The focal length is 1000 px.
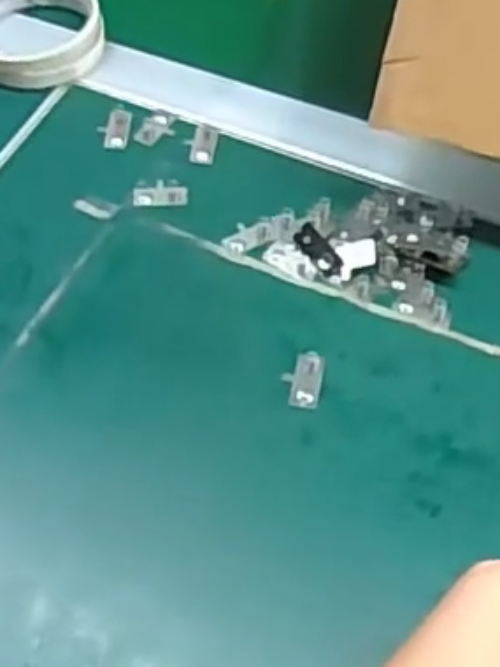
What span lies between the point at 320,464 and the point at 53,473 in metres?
0.119

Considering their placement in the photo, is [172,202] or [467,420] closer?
[467,420]

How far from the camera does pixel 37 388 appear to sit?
1.536ft

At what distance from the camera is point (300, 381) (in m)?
0.470

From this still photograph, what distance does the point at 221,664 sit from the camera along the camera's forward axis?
0.390 m

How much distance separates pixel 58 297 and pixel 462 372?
199 millimetres

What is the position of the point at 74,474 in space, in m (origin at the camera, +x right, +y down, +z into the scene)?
(-0.078, 0.063, 0.439)

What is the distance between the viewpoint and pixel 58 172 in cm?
54.8

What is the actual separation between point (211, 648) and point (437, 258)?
22.8 centimetres

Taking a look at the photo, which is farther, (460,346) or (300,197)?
(300,197)

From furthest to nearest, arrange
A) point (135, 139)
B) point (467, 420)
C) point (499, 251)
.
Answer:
point (135, 139) > point (499, 251) > point (467, 420)

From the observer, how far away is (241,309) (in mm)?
500

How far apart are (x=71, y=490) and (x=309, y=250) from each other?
0.173m

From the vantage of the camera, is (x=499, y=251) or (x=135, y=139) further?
(x=135, y=139)

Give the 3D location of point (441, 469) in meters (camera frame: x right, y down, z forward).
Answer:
(0.082, 0.059, 0.436)

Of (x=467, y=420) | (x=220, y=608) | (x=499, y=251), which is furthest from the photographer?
(x=499, y=251)

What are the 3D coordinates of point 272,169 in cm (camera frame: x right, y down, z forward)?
(1.2, -8.8, 55.4)

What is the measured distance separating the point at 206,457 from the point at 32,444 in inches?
3.13

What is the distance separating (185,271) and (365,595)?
0.191 metres

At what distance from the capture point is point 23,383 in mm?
469

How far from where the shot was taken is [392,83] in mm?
486

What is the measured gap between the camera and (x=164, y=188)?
54.4 centimetres

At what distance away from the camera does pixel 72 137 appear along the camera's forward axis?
56.5cm
